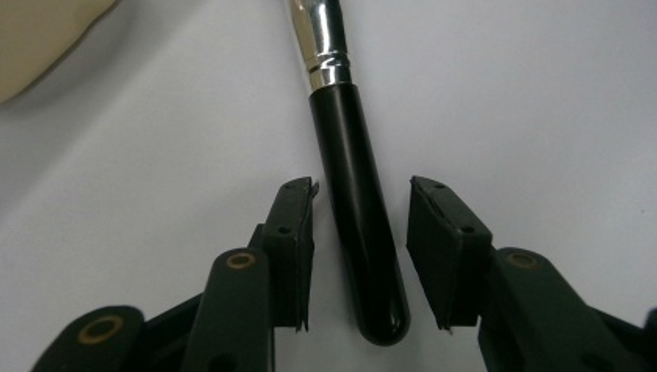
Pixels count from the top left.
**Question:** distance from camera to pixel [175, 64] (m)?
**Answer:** 0.121 m

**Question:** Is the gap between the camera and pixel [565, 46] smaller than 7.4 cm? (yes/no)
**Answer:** no

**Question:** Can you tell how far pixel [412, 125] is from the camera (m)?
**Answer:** 0.118 m

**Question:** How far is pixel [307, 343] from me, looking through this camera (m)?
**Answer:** 0.107 m

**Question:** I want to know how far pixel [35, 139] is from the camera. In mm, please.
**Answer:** 117 mm

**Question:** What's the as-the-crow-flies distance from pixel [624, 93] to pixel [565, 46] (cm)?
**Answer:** 2.6 cm

